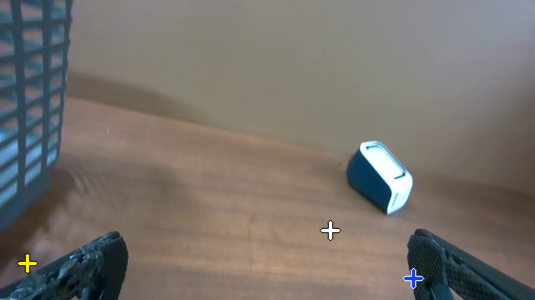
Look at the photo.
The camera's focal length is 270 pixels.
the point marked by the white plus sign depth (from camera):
414 mm
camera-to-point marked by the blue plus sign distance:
88 mm
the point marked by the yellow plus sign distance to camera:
247 mm
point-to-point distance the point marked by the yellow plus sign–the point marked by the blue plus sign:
318 mm
